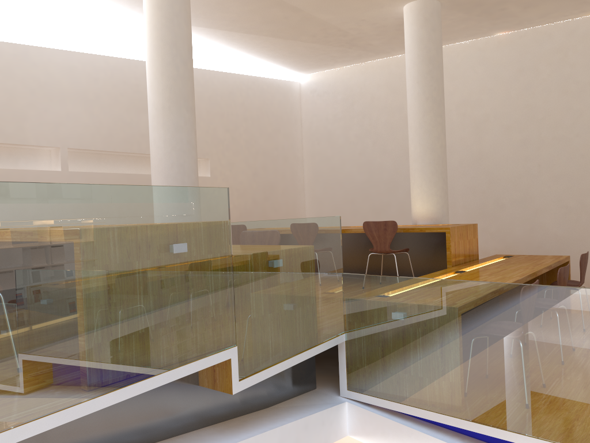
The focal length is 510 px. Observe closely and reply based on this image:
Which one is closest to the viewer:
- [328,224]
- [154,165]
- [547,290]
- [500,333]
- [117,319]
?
[117,319]

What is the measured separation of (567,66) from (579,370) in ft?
17.3

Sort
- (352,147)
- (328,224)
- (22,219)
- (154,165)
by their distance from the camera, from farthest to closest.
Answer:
(352,147)
(154,165)
(328,224)
(22,219)

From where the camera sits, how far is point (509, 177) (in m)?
6.94

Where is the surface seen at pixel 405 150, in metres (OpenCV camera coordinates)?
(1.70, -1.09, 7.89)

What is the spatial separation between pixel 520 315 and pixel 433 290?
49 cm

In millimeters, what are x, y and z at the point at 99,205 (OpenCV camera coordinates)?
(-714, -60, 1870)

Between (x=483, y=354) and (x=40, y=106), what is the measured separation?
16.5 feet

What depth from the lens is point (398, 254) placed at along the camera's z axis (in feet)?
19.8

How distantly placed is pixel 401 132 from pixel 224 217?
598 cm

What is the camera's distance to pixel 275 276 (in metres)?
2.75

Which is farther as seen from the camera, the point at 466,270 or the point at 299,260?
the point at 466,270

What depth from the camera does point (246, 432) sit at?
2.57m

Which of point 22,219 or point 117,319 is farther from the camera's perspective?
point 117,319

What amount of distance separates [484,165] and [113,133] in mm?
4942

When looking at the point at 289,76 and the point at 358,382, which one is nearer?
the point at 358,382

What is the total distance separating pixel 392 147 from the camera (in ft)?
26.3

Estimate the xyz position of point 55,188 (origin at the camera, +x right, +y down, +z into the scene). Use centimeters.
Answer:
(-81, -11, 173)

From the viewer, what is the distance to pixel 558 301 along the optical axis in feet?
8.09

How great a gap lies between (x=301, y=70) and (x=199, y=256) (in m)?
6.98

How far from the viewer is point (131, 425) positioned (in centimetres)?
224

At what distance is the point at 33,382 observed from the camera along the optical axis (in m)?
1.65

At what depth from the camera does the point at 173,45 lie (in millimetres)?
4562
